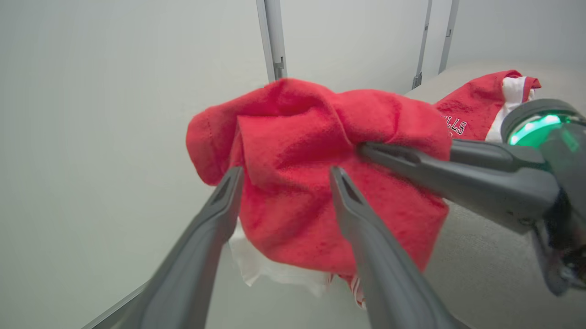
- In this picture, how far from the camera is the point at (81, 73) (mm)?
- About 361 millimetres
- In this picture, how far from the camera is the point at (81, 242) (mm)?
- About 435 millimetres
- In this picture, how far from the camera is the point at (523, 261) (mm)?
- About 271 millimetres
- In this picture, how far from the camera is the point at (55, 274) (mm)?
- About 416 millimetres
